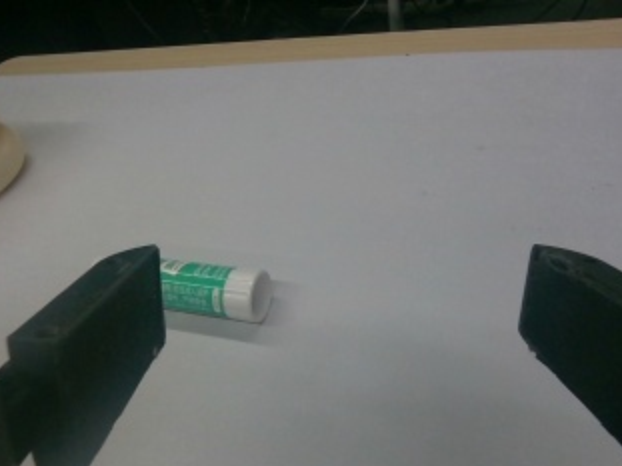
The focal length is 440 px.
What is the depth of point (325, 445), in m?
0.17
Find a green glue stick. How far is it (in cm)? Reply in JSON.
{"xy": [215, 291], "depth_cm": 20.4}
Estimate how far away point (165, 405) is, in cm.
19.6
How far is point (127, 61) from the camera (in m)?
0.53
